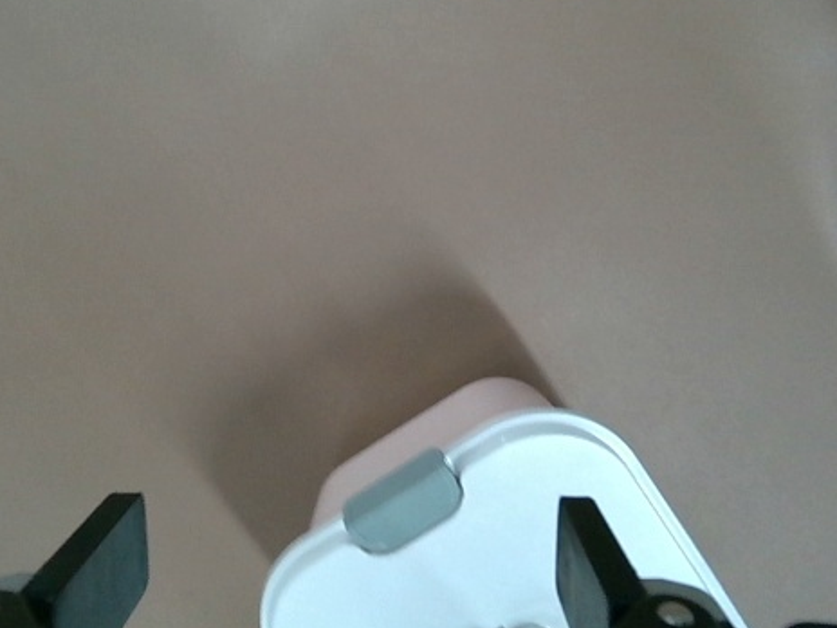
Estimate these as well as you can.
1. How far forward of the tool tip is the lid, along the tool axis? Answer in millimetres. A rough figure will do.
214 millimeters
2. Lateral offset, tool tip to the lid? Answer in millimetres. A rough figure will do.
12 millimeters to the right
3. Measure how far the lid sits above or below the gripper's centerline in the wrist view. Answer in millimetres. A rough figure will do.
144 millimeters down
